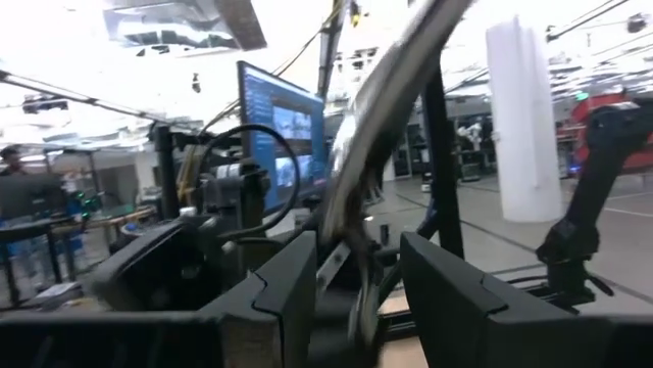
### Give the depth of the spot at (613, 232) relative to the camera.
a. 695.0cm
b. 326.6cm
b. 326.6cm

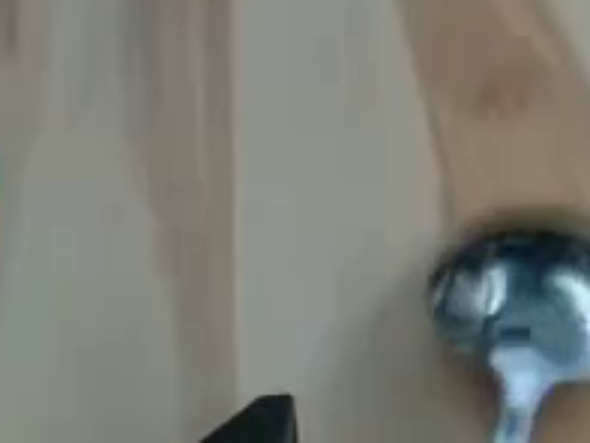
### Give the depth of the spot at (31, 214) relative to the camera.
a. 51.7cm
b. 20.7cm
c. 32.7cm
b. 20.7cm

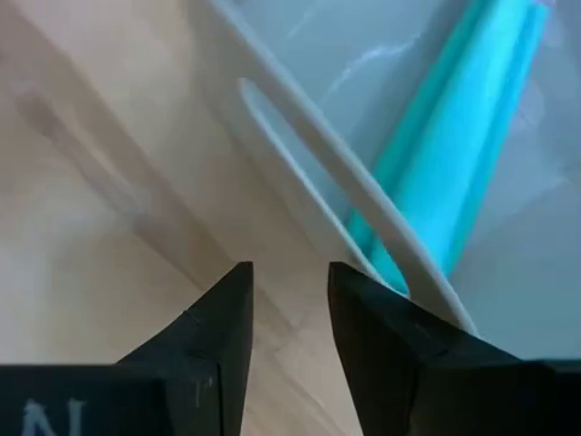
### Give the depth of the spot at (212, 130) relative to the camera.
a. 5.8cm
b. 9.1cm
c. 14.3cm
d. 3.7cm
c. 14.3cm

